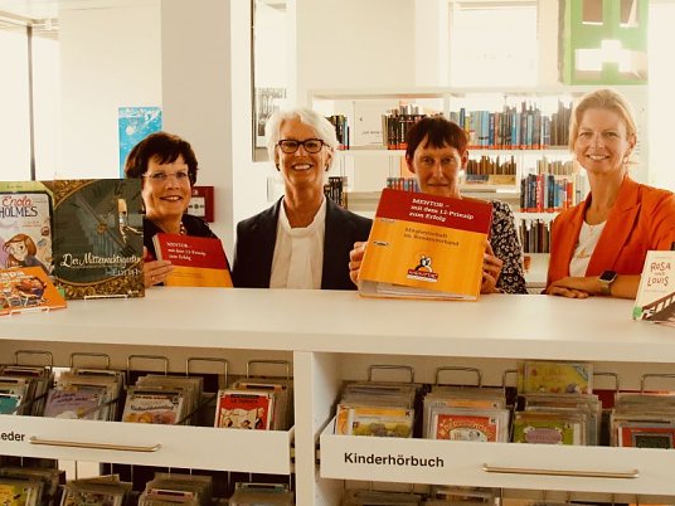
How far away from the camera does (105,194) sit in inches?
78.9

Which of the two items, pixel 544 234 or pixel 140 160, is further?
pixel 544 234

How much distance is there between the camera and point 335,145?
10.2ft

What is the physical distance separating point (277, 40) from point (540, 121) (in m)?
2.21

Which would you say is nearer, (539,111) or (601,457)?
(601,457)

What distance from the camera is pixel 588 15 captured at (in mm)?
6952

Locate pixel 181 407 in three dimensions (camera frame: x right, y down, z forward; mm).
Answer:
(-311, 308, 1858)

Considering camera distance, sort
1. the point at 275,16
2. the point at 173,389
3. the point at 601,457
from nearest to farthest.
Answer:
the point at 601,457 < the point at 173,389 < the point at 275,16

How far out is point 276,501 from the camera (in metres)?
1.85

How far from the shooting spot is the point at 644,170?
7144 mm

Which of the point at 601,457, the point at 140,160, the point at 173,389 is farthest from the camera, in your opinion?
the point at 140,160

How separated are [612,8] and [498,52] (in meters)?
4.37

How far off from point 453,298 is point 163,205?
1.43 m

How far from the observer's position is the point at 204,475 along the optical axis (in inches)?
78.5

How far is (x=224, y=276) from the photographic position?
2.58m

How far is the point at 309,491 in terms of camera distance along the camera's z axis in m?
1.67

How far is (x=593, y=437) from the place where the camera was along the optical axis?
171cm

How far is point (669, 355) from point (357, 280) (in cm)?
77

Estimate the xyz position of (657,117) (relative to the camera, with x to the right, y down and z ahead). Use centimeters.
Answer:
(383, -162, 1111)

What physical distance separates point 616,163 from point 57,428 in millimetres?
1800

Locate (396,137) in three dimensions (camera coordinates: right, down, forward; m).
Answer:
(0.46, -0.91, 7.37)

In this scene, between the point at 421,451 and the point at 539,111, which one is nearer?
the point at 421,451

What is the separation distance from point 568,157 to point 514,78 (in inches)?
160
